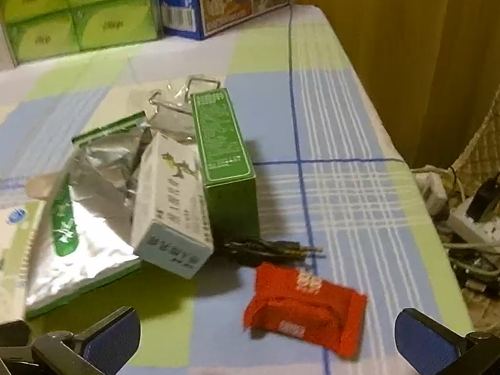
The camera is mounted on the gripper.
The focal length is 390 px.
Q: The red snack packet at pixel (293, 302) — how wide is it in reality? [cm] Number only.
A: 3.4
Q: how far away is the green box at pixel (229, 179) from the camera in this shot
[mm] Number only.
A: 223
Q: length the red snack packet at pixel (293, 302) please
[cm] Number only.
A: 6.0
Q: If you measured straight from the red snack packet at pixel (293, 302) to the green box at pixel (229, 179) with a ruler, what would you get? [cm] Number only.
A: 7.8
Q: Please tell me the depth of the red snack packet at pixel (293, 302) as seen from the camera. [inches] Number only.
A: 7.8
